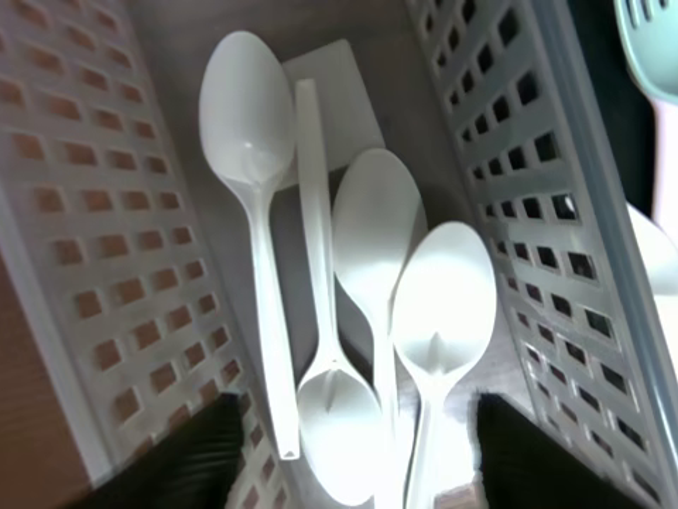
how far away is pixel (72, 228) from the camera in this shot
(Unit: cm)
11.7 cm

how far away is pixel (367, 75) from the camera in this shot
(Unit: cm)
17.3 cm

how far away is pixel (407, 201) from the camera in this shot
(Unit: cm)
17.6 cm

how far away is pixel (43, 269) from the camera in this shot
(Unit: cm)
10.4 cm

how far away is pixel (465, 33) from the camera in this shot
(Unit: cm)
12.2 cm

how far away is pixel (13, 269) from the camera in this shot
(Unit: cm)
10.2 cm

